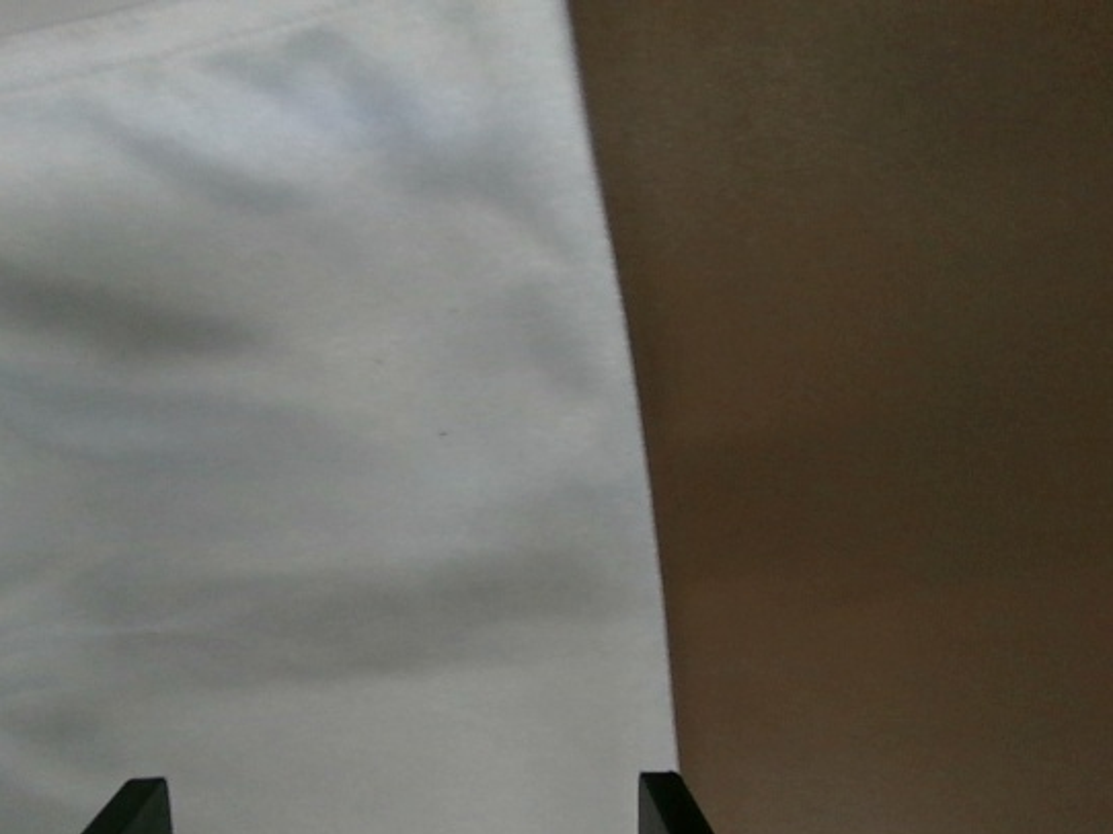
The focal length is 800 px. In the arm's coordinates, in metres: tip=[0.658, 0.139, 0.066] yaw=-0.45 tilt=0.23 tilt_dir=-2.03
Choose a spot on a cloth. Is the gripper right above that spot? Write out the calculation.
Cloth: at (220, 473)
Where the gripper would land: (421, 612)
Offset right in the image ≈ -0.055 m
Offset up in the image ≈ 0.045 m
Image right, in the arm's axes = (cos(yaw), sin(yaw)) = (cos(-0.45), sin(-0.45)) = (0.900, -0.435)
Image up, in the arm's axes = (-sin(yaw), cos(yaw)) = (0.435, 0.900)
Move = offset right · image right + offset up · image up = -0.055 · (0.900, -0.435) + 0.045 · (0.435, 0.900) = (-0.030, 0.064) m
Goal = tip + move = (0.658, 0.139) + (-0.030, 0.064) = (0.628, 0.203) m
Length of the move = √((-0.030)² + 0.064²) = 0.071 m
Lined up (within 0.02 m)? 0.071 ≥ 0.02, so no
